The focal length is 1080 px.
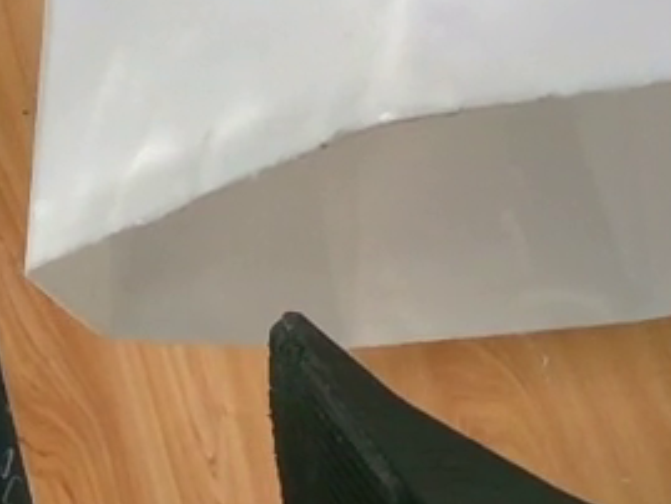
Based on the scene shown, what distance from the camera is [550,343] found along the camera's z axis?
344 millimetres

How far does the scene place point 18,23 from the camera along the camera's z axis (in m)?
0.421

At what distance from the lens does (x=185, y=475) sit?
1.260 feet

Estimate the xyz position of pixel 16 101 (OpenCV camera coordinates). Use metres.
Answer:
(-0.129, -0.061, 0.419)

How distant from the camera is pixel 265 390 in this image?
0.375 metres

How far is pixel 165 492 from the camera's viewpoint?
387 mm

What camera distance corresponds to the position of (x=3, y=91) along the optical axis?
0.422 metres

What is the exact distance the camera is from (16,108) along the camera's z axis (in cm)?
41.9

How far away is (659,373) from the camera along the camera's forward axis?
0.333m

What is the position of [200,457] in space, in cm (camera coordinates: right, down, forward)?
(-4.9, 7.3, 38.3)

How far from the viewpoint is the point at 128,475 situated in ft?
1.286
